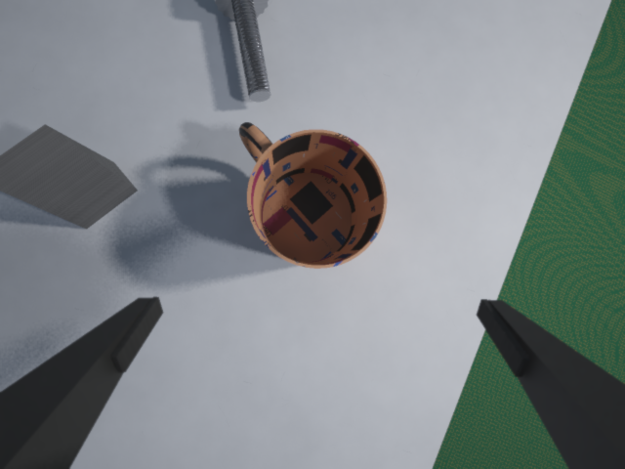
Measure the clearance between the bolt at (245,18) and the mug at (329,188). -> 44 mm
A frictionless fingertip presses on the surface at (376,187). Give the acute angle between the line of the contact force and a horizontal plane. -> 0 deg
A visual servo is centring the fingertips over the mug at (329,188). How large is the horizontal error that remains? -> 53 mm
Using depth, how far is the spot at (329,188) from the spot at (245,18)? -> 161 mm
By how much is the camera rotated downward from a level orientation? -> 84 deg
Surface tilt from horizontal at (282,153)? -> 90 deg
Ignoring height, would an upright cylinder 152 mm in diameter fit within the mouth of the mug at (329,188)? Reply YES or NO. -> NO
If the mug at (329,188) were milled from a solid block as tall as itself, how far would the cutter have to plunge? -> 94 mm
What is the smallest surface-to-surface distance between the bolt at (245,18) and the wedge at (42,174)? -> 128 mm
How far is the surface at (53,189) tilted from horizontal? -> 68 deg
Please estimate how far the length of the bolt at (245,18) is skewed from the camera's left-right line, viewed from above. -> 79 deg
